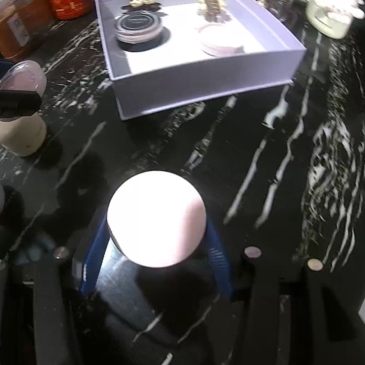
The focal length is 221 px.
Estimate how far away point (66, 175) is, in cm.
21.2
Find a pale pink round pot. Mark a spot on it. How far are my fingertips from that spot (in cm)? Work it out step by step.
Where the fingertips would meet: pixel (156, 212), depth ≈ 12.9 cm
Pale pink round pot: pixel (156, 219), depth ≈ 10.4 cm
Ahead = object depth - fingertip depth = 10.4 - 12.9 = -2.5 cm
Right of the fingertips ≈ 0.0 cm
Down from the fingertips ≈ -0.3 cm
Straight-line distance = √(ahead² + right² + down²) = √((-2.5)² + 0.0² + (-0.3)²) = 2.5 cm
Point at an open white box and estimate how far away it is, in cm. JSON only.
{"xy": [208, 83], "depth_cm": 21.8}
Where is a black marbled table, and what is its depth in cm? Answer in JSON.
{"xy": [265, 155], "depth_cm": 20.5}
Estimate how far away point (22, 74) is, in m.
0.150
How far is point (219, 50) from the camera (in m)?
0.249
